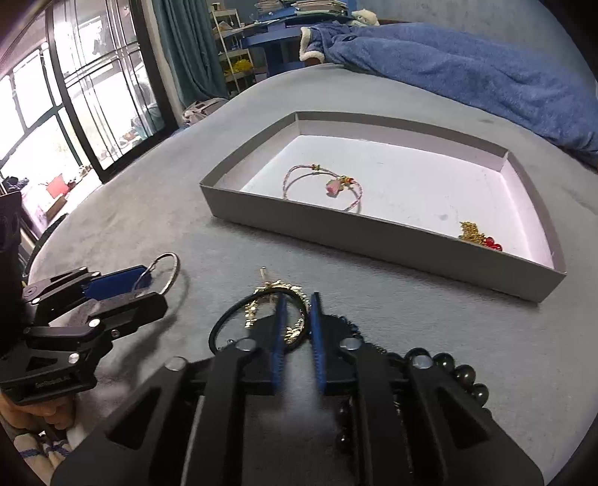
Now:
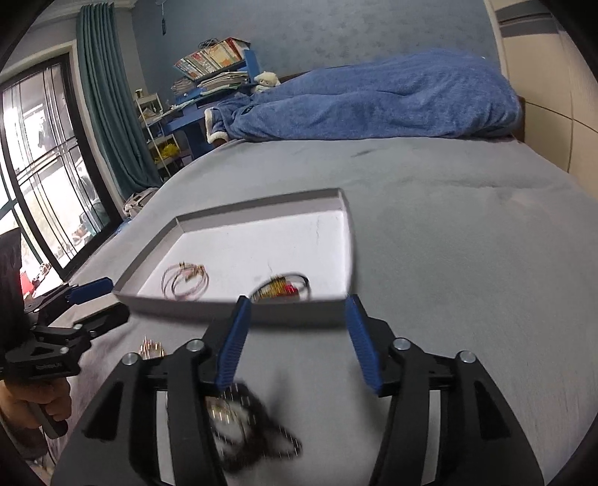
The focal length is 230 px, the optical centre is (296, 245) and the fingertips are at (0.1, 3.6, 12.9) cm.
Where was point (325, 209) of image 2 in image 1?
[486, 164]
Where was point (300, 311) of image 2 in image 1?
[515, 273]
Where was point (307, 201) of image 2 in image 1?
[468, 147]
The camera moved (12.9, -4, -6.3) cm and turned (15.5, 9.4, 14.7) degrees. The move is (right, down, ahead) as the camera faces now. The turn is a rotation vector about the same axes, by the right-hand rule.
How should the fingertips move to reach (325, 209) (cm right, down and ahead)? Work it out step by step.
In image 1: (486, 164)
Lens distortion: too large to triangulate
Depth by eye ≈ 32.0 cm
Right of the camera ≈ 4.2 cm
Down from the camera ≈ -5.0 cm
Offset = (right, down, depth) - fingertips = (4.2, -5.0, 32.0) - (0.1, 3.6, 12.9) = (4.1, -8.6, 19.1) cm
Between the fingers? no
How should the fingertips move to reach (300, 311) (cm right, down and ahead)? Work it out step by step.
In image 1: (515, 273)
Lens distortion: too large to triangulate
Depth by eye ≈ 17.1 cm
Right of the camera ≈ 0.4 cm
Down from the camera ≈ 5.1 cm
Offset = (right, down, depth) - fingertips = (0.4, 5.1, 17.1) - (0.1, 3.6, 12.9) = (0.3, 1.5, 4.2) cm
Between the fingers? no
